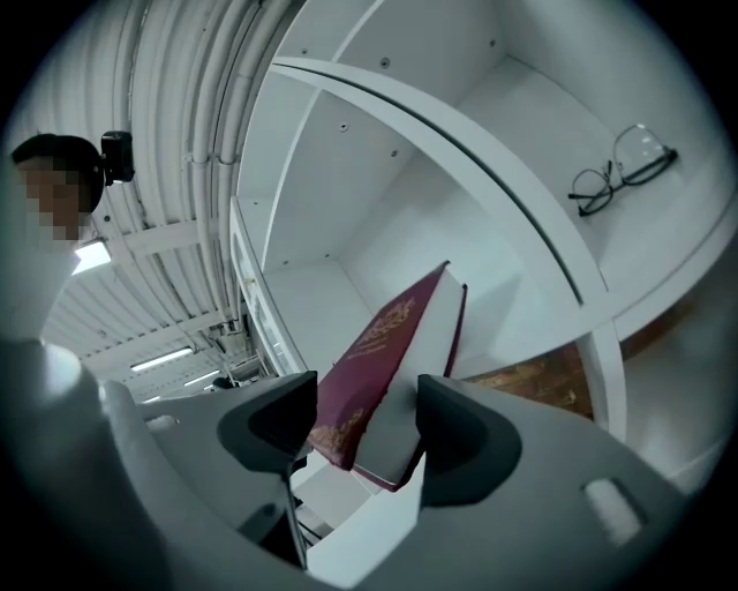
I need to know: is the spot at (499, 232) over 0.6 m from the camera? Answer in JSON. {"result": false}
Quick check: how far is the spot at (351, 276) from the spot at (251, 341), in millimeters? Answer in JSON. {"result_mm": 3949}
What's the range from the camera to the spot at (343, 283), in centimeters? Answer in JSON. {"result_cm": 51.0}
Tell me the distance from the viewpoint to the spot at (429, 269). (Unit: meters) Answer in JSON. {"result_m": 0.357}
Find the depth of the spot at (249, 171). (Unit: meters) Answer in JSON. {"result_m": 0.396}
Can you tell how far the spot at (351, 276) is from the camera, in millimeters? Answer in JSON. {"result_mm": 525}
